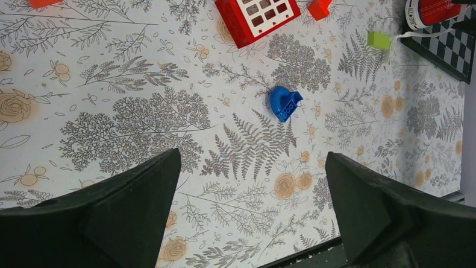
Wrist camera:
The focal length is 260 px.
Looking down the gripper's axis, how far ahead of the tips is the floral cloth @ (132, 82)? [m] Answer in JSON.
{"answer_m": 0.132}
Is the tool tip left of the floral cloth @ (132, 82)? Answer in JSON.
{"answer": false}
